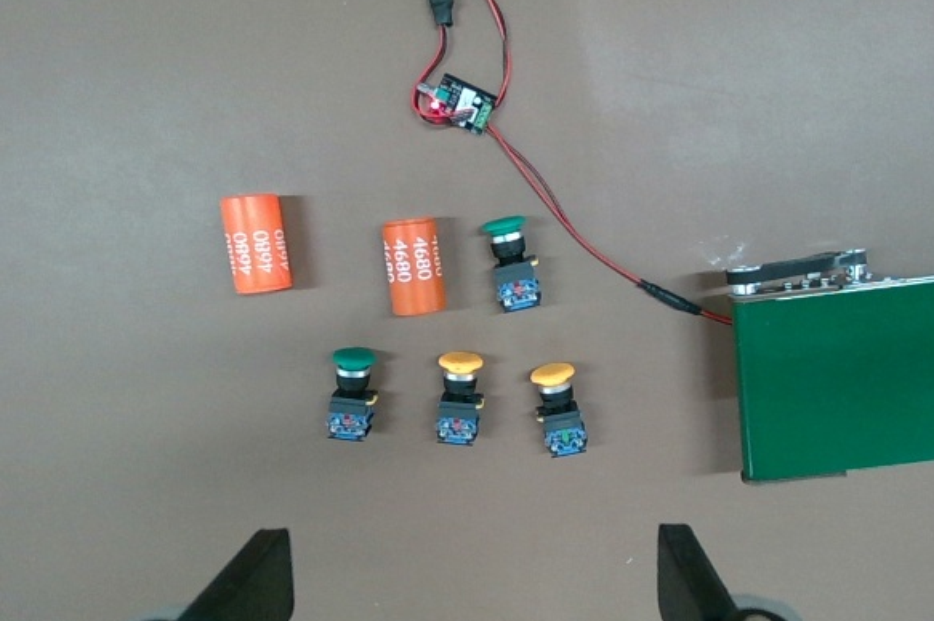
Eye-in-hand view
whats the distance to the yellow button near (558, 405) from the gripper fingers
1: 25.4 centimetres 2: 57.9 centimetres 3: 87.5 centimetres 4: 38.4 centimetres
4
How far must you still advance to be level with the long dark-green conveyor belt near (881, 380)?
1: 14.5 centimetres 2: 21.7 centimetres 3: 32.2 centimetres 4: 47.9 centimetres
3
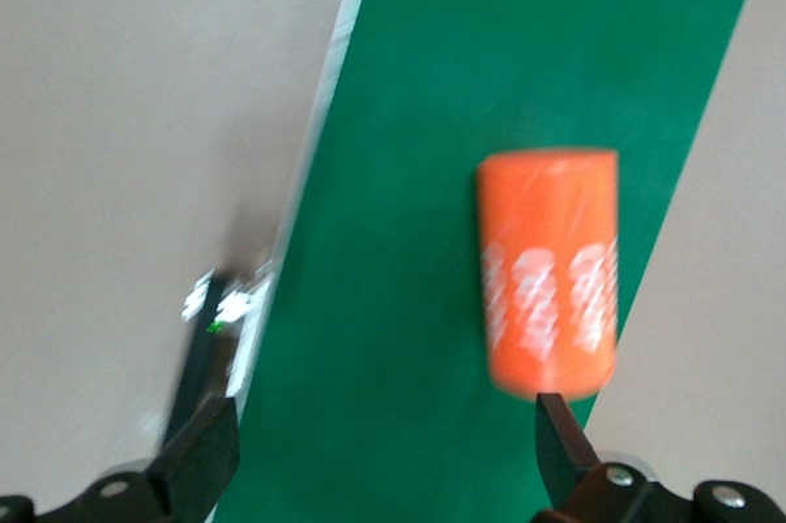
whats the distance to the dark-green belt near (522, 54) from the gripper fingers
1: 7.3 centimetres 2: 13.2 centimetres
2
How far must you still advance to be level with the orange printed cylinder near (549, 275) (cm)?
1.2 centimetres
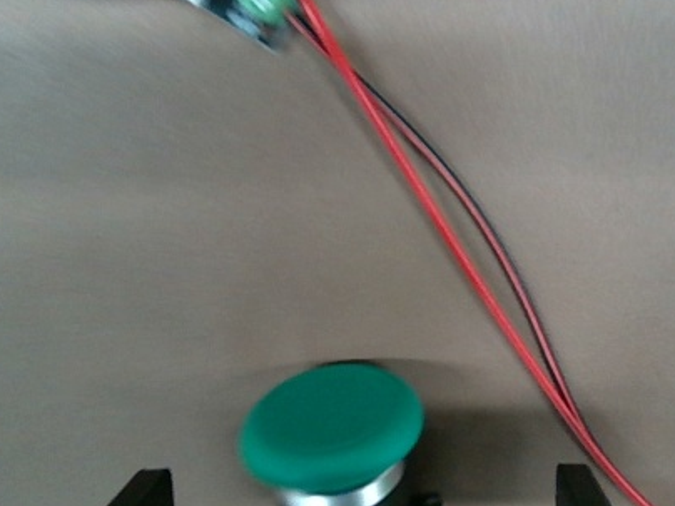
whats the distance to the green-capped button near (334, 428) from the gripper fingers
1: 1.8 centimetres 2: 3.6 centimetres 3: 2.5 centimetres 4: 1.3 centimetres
2
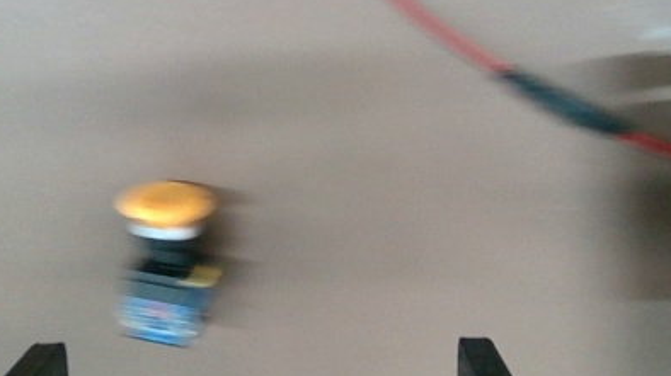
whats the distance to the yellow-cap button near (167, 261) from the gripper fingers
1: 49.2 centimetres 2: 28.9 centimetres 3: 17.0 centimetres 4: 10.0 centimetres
3
